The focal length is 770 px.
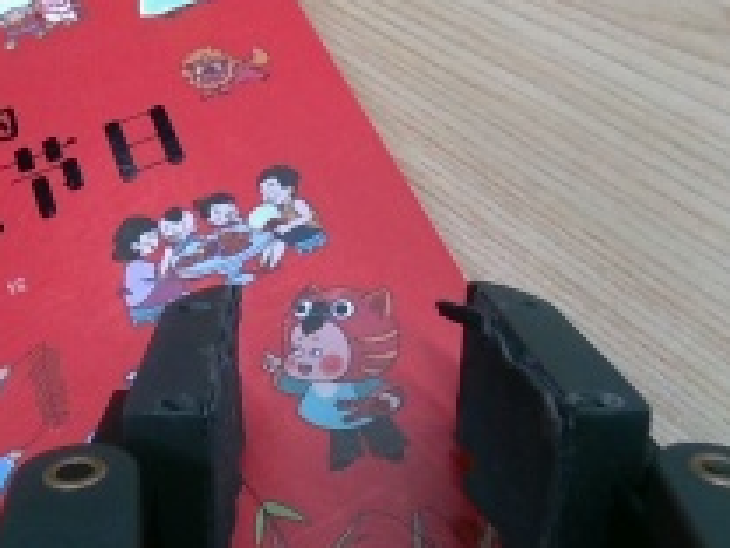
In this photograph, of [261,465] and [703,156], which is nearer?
[261,465]

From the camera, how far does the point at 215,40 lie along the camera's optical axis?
0.154 m

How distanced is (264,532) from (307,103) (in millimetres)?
80

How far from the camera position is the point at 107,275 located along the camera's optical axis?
0.126 metres

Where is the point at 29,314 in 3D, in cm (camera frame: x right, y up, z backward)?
(-5.6, -0.7, -12.3)

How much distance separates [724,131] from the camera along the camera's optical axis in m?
0.154

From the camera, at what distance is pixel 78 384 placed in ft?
0.381

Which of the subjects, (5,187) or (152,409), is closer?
(152,409)

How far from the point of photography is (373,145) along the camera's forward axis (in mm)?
140

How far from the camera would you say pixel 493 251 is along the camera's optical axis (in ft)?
0.463

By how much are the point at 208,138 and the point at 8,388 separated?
0.057m

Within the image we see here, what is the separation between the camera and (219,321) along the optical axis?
84 mm

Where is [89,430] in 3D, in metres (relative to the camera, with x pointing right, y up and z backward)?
(-0.042, -0.024, -0.112)

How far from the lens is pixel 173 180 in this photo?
136 millimetres

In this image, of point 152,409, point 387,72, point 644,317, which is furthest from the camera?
point 387,72

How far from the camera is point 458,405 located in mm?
111

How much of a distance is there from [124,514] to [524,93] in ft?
0.416

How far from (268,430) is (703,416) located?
2.71 inches

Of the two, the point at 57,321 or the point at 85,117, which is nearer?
the point at 57,321

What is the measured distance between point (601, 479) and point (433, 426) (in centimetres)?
4.4

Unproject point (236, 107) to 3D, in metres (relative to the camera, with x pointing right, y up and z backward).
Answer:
(-0.025, 0.032, -0.145)

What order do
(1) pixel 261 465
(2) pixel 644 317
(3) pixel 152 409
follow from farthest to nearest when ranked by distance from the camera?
(2) pixel 644 317, (1) pixel 261 465, (3) pixel 152 409

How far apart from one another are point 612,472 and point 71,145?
112 millimetres
